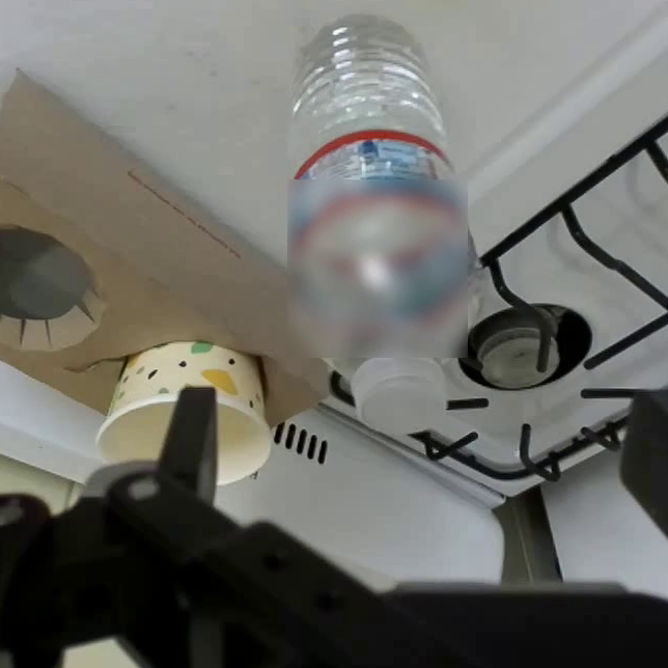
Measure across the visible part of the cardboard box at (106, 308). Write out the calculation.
Real size ≈ 12.3 cm
Opposite edges: (54, 386), (184, 196)
Size in the image = √((184 - 54)² + (386 - 196)²) = 230 px
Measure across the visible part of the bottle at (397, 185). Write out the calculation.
Real size ≈ 5.9 cm
Opposite edges: (293, 185), (458, 185)
Size in the image = 458 - 293 = 165 px
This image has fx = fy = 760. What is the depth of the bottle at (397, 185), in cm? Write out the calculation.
Distance from the camera = focal length · real size / size in the image = 760 · 5.9 / 165 = 27.2 cm
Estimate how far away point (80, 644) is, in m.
0.12
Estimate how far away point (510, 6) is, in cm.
33.5
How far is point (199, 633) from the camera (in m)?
0.10
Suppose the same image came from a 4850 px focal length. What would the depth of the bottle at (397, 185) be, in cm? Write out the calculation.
Distance from the camera = focal length · real size / size in the image = 4850 · 5.9 / 165 = 173.4 cm
